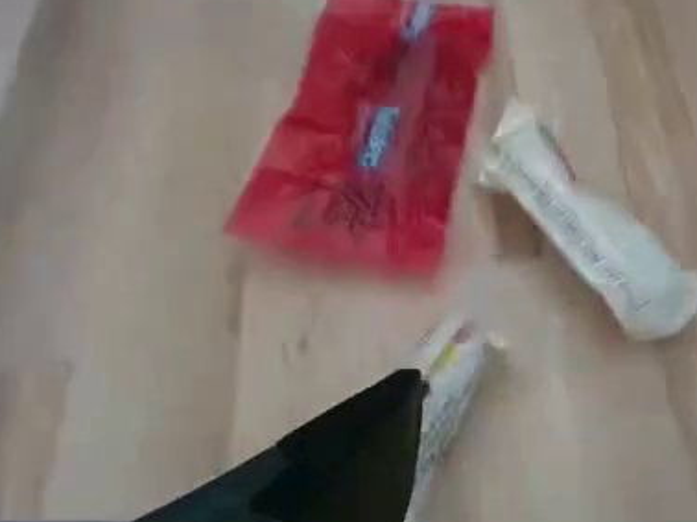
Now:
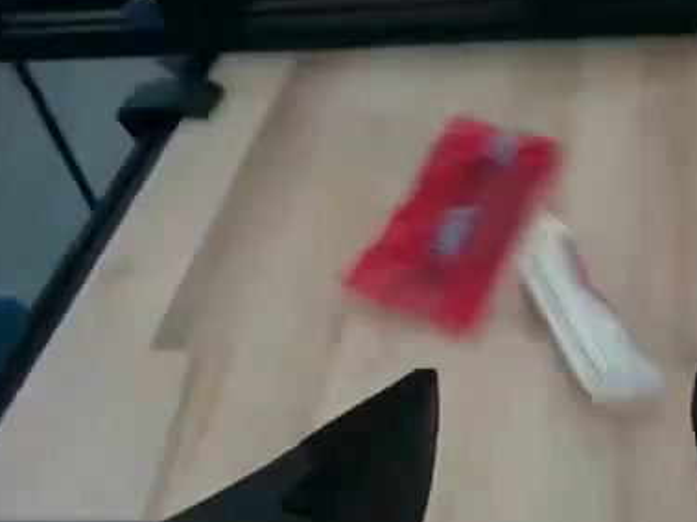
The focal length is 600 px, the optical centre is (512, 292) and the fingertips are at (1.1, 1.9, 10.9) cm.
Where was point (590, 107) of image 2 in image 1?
out of view
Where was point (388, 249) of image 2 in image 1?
[288, 174]
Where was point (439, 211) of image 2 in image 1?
[348, 117]
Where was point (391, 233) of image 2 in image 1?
[288, 152]
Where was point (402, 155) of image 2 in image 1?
[273, 50]
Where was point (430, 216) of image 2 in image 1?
[336, 125]
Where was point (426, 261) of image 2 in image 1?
[346, 183]
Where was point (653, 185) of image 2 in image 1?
[623, 56]
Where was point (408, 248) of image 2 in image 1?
[314, 170]
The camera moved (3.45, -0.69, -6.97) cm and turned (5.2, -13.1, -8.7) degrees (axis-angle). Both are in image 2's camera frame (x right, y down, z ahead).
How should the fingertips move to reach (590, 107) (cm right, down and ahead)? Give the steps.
Same point in image 1: out of view, so can't triangulate
Estimated depth ≈ 31.7 cm
Right of the camera = (x - centre x) * depth / focal length = (590 - 512) * 31.7 / 600 = 4.1 cm
Down from the camera = (y - centre y) * depth / focal length = (107 - 292) * 31.7 / 600 = -9.8 cm
Offset = (right, down, depth) - fingertips = (4.1, -9.8, 31.7) - (1.1, 1.9, 10.9) = (3.0, -11.7, 20.8) cm
Would the fingertips close on that exact spot? no
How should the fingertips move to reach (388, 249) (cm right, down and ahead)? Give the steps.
Same point in image 1: (288, 174)
Lens distortion: small
Without the rotation = (288, 174) rotated by (-5.2, 13.1, 8.7) degrees = (451, 214)
Disparity in x = 451 - 388 = 63 px
Pixels from centre = 451 - 512 = -61 px
Depth = (focal length * move right - pixels from centre * move ahead) / disparity = (600 * 3.45 - (-61) * (-6.97)) / 63 = (2070 - 425.17) / 63 = 1644.83 / 63 = 26.1 cm
Right of the camera = (x - centre x) * depth / focal length = (388 - 512) * 26.1 / 600 = -5.4 cm
Down from the camera = (y - centre y) * depth / focal length = (249 - 292) * 26.1 / 600 = -1.9 cm
Offset = (right, down, depth) - fingertips = (-5.4, -1.9, 26.1) - (1.1, 1.9, 10.9) = (-6.5, -3.8, 15.2) cm
Would the fingertips close on that exact spot? no
